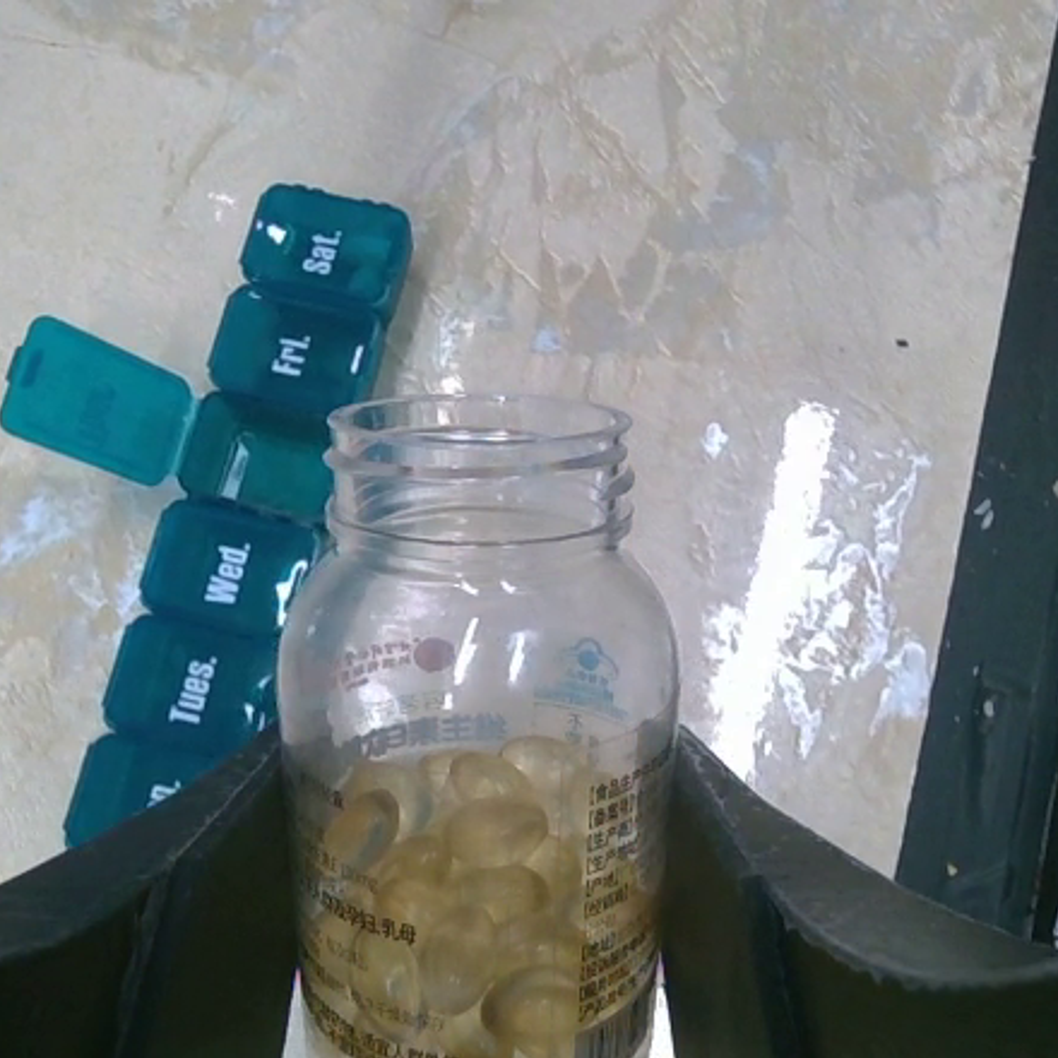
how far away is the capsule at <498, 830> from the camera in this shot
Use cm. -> Looks like 10.4 centimeters.
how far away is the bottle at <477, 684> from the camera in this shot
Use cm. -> Looks like 10.4 centimeters.
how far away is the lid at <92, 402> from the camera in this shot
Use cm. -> Looks like 21.3 centimeters.
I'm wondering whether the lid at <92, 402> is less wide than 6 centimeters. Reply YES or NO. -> YES
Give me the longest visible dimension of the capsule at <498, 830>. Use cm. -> Approximately 1.1 centimeters.
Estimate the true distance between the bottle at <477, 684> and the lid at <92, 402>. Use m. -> About 0.154 meters apart.
